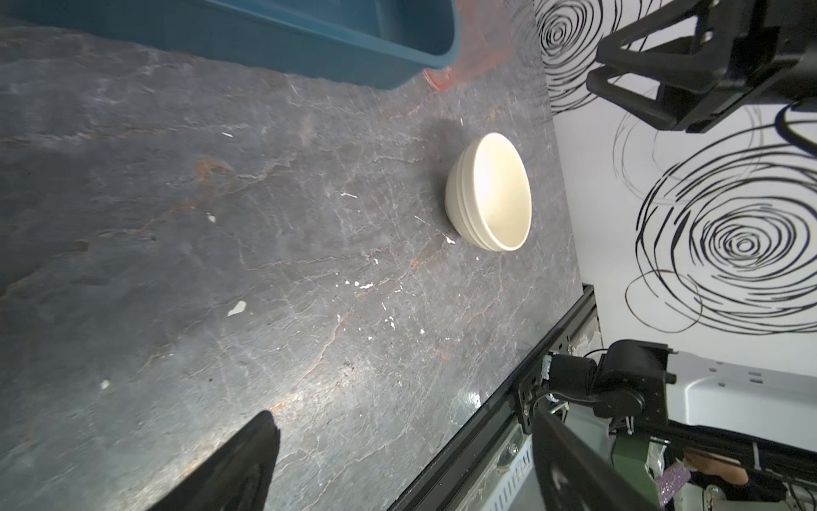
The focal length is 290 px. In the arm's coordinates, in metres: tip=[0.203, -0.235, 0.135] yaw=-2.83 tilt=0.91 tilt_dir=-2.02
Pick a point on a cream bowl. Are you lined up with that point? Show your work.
Cream bowl: at (486, 185)
Spot straight below the gripper: (270, 365)
Gap right in the image ~ 0.217 m
Gap up in the image ~ 0.165 m
Image right, in the arm's axes = (cos(yaw), sin(yaw)) = (cos(-2.83), sin(-2.83)) = (-0.952, -0.307)
Image up, in the arm's axes = (-sin(yaw), cos(yaw)) = (0.307, -0.952)
Move = gap right * image right + gap up * image up = 0.217 * (-0.952, -0.307) + 0.165 * (0.307, -0.952) = (-0.156, -0.224) m
Target = tip + move = (0.203, -0.235) + (-0.156, -0.224) = (0.047, -0.459) m
Distance to move = sqrt((-0.156)**2 + (-0.224)**2) = 0.273 m
Lined up (within 0.02 m)? 0.273 >= 0.02, so no
